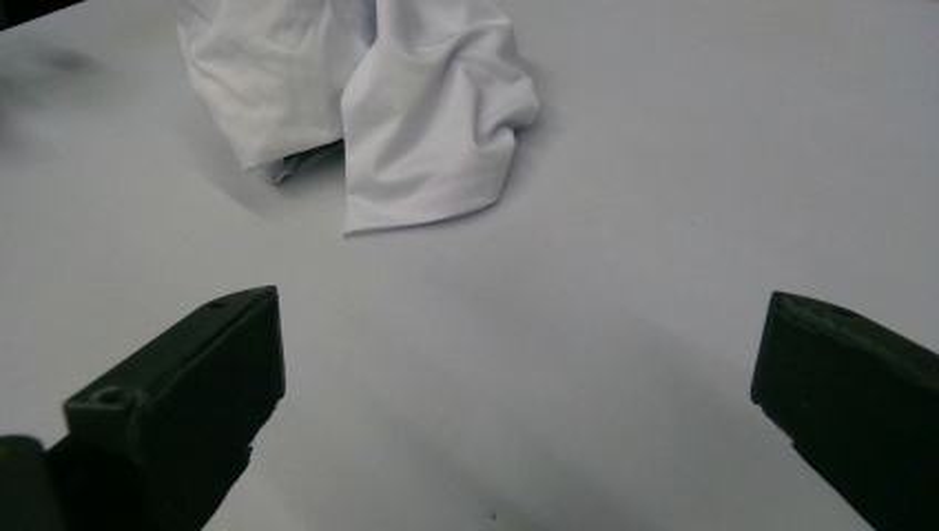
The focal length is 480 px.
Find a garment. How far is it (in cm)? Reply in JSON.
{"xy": [366, 100], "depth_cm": 21.3}
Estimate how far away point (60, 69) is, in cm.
37.4
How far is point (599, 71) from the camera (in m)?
0.276
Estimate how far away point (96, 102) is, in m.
0.331
